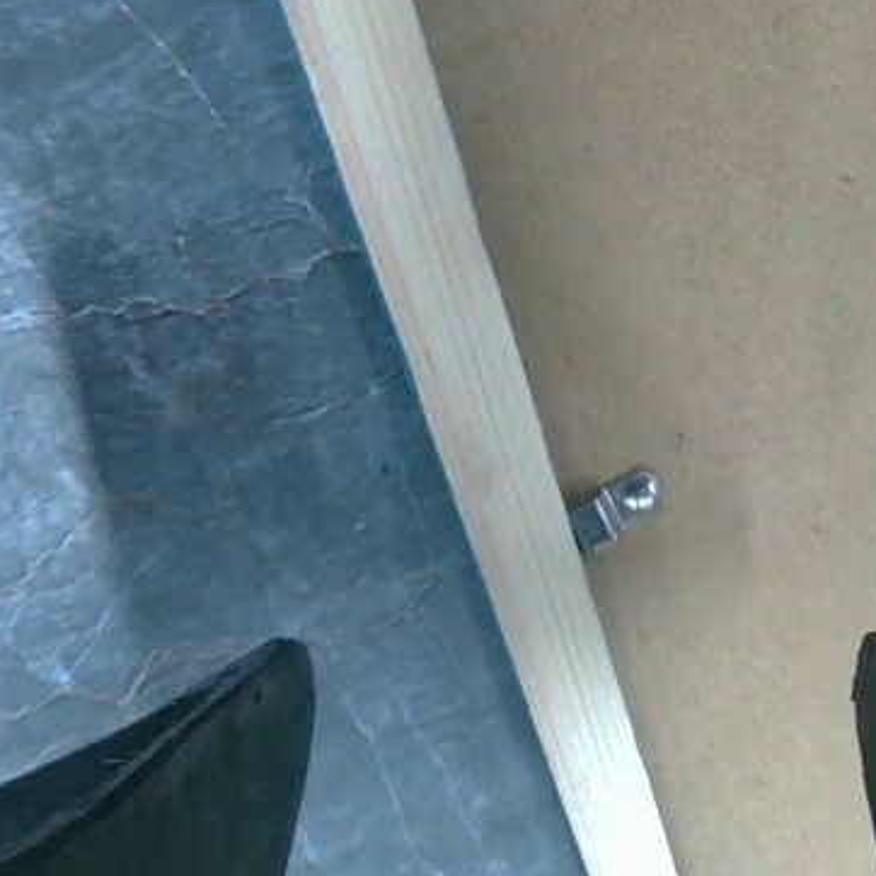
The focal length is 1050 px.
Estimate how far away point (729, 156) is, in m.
0.16
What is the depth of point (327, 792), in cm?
17.9
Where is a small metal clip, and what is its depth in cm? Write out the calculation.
Location: (625, 504)
Endpoints: (573, 536), (662, 482)
Apparent span = sqrt((662 - 573)^2 + (536 - 482)^2) = 104 px
Physical span ≈ 1.7 cm
Distance from the camera = focal length * physical span / apparent span = 1050 * 1.7 / 104 = 17.2 cm
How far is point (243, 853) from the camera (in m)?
0.12
